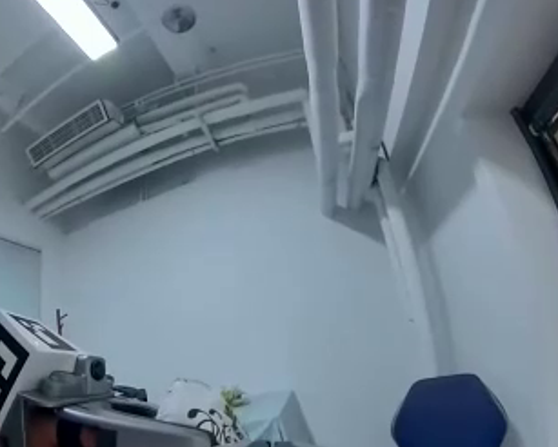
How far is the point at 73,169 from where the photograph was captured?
2.19 meters

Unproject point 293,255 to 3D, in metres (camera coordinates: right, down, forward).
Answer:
(0.110, 0.233, 2.070)

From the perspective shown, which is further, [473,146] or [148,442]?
[473,146]

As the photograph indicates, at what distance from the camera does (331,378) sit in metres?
1.66

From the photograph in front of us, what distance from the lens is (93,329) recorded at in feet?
6.91

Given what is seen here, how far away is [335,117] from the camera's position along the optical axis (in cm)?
125.7

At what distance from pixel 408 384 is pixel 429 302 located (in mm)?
613

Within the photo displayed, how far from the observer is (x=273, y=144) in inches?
98.58

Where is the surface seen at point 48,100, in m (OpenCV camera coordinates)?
(-1.979, -1.245, 2.063)

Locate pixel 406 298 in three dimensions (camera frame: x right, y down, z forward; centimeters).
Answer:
(73.4, 39.6, 145.8)

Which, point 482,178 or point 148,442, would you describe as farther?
point 482,178

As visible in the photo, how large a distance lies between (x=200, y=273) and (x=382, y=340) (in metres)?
1.48

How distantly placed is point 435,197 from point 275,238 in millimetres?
1159

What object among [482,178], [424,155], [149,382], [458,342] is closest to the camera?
[482,178]

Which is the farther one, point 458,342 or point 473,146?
point 458,342

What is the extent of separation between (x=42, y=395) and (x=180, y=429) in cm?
9.7

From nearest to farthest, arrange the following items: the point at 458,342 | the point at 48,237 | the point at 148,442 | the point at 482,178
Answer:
the point at 148,442 < the point at 482,178 < the point at 458,342 < the point at 48,237

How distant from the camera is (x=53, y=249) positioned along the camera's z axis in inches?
95.89

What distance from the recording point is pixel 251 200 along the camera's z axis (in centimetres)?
231.8

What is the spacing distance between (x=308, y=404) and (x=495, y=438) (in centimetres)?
125.4

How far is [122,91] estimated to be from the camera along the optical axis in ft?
7.44

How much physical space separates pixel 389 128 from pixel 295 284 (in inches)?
46.71

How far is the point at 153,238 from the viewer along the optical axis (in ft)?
7.73
